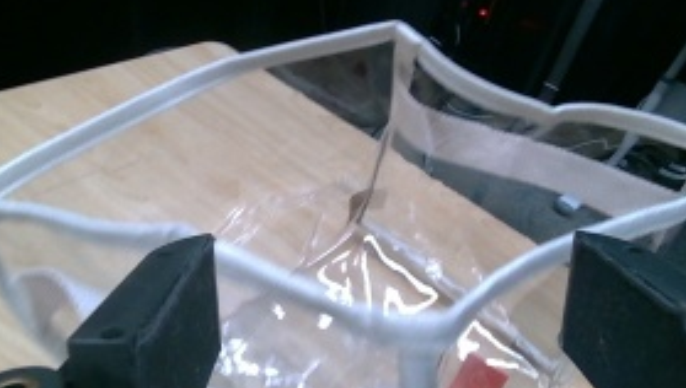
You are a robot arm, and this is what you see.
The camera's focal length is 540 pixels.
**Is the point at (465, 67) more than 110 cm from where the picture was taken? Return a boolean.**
True

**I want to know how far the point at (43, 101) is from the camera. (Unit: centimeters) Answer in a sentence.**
The point at (43, 101) has a depth from the camera of 52 cm.

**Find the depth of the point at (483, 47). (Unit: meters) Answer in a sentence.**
Along the camera's viewing axis, the point at (483, 47) is 2.04 m out.

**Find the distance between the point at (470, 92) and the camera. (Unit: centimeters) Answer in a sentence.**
The point at (470, 92) has a depth from the camera of 26 cm.

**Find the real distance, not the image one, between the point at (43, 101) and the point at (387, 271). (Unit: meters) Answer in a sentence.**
A string stretched from the point at (43, 101) to the point at (387, 271) would measure 0.37 m.

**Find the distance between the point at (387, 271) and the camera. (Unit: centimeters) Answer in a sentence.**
The depth of the point at (387, 271) is 43 cm.

